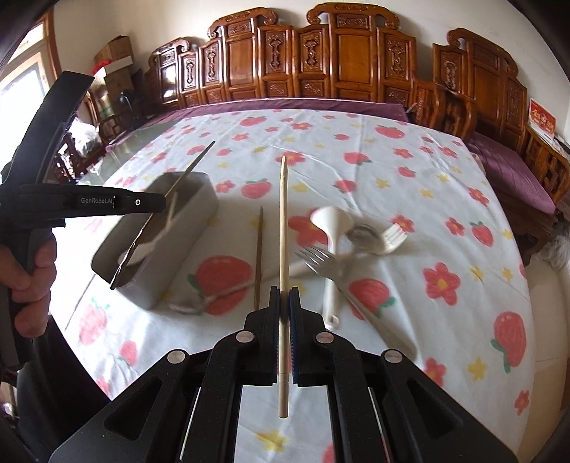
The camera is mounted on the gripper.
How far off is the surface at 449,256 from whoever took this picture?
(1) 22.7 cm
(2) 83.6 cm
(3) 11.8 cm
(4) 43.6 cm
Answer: 1
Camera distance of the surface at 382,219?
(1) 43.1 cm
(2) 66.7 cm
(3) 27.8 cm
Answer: 3
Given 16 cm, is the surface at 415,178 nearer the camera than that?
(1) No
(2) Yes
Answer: 1
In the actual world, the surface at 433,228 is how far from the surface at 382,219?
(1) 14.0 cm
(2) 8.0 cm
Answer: 2
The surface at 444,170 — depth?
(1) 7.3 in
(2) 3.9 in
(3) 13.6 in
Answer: 3
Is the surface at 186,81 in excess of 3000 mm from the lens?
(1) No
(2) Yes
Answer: 1
